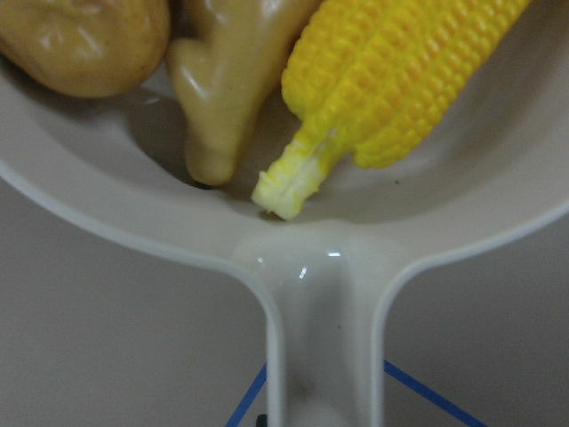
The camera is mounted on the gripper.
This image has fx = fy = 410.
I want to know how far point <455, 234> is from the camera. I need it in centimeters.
12.3 cm from the camera.
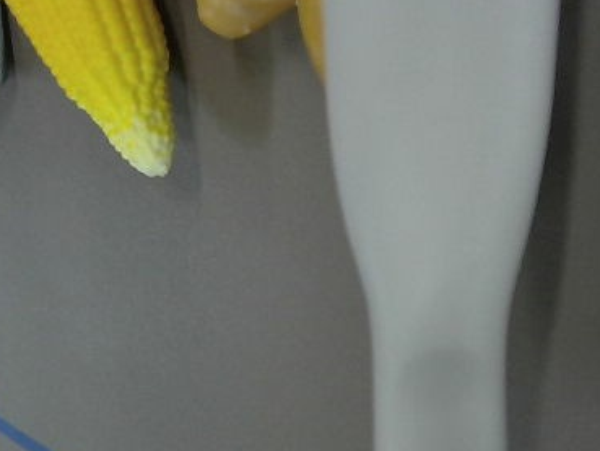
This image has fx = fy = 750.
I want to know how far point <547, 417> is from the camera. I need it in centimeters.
20.7 cm from the camera.
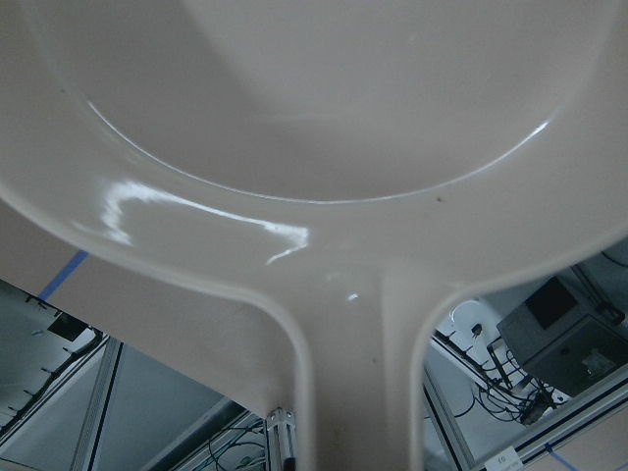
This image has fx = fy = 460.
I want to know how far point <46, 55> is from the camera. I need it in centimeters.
14.0 cm from the camera.
